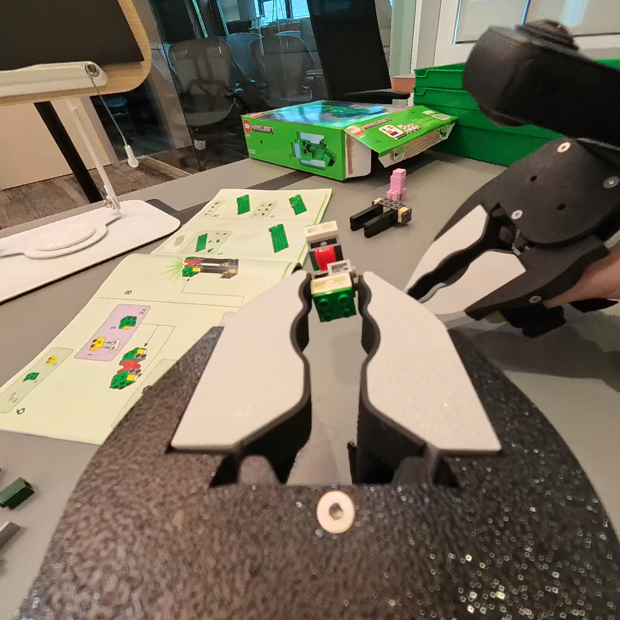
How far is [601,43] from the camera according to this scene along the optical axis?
8.283 ft

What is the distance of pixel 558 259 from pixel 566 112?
0.07m

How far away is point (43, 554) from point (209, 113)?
3.10 metres

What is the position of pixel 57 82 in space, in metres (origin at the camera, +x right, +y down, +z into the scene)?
(-0.239, -0.219, 0.307)

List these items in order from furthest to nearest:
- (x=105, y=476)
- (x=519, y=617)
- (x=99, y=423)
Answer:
(x=99, y=423), (x=105, y=476), (x=519, y=617)

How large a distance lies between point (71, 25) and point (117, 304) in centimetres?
28.1

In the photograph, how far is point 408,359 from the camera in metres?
0.08

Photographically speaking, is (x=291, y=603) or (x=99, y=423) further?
(x=99, y=423)

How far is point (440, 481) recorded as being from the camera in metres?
0.06

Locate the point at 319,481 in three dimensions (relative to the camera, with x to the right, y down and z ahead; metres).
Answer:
(0.007, 0.088, 0.164)

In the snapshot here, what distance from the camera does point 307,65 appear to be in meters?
3.19

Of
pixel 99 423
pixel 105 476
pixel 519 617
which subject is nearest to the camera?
pixel 519 617

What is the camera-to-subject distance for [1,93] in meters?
0.29

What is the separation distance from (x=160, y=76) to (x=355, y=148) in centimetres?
368.2

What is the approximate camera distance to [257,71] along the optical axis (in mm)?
3237

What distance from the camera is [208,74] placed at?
3.01 m

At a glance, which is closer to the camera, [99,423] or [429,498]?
[429,498]

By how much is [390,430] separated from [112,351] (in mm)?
247

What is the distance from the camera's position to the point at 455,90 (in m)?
0.48

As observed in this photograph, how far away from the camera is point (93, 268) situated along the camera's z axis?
0.35 meters

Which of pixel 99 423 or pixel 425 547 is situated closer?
pixel 425 547

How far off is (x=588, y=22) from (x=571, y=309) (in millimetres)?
4269

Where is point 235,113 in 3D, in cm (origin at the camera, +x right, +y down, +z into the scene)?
(-67.6, -185.8, 288.7)
